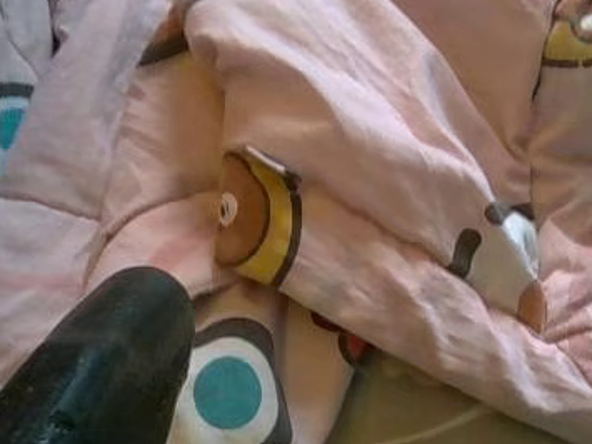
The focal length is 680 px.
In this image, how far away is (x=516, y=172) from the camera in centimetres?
27.8

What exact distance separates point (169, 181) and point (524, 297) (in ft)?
0.478

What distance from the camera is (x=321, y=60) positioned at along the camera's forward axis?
26.0cm

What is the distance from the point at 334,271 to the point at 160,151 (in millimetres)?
93

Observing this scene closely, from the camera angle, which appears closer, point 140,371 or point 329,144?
point 140,371

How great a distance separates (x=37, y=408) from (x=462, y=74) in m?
0.250

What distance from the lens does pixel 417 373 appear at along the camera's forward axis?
25.4 centimetres

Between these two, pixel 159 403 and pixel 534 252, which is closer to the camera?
pixel 159 403

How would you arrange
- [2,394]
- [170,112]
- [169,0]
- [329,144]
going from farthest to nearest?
1. [169,0]
2. [170,112]
3. [329,144]
4. [2,394]

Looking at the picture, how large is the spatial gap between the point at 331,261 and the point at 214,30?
0.317ft

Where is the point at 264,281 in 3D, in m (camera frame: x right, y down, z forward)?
(-0.011, 0.022, 0.241)

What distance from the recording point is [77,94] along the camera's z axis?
312 mm

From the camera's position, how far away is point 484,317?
0.242 meters

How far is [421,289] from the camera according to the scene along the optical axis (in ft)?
0.787

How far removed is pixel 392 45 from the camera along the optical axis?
10.94 inches

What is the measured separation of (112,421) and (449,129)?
22.2 centimetres

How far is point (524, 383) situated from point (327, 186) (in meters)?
0.100

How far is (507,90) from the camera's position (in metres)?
0.276

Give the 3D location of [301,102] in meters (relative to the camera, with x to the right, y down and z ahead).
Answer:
(0.002, -0.041, 0.243)

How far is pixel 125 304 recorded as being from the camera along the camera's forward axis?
86 mm

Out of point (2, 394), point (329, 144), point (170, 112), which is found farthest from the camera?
point (170, 112)

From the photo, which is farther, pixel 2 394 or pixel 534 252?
pixel 534 252

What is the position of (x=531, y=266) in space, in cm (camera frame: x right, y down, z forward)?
(9.1, 1.7, 25.3)
